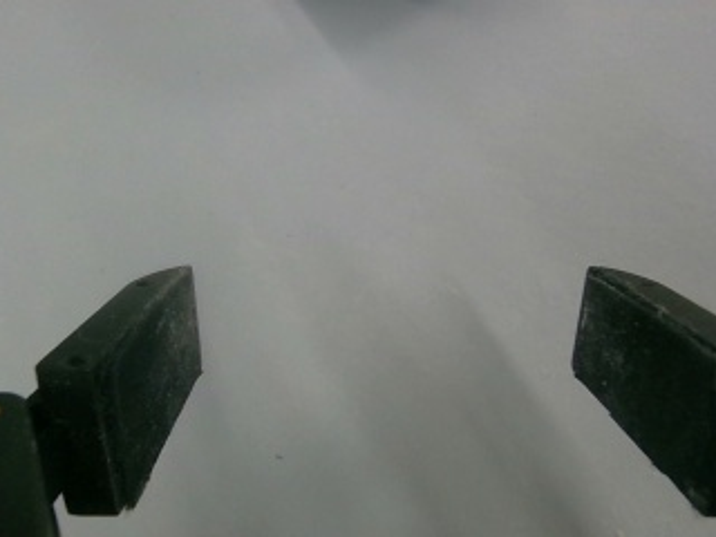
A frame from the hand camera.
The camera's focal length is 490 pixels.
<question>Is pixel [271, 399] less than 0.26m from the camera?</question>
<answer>yes</answer>
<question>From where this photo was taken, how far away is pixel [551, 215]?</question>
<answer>0.144m</answer>
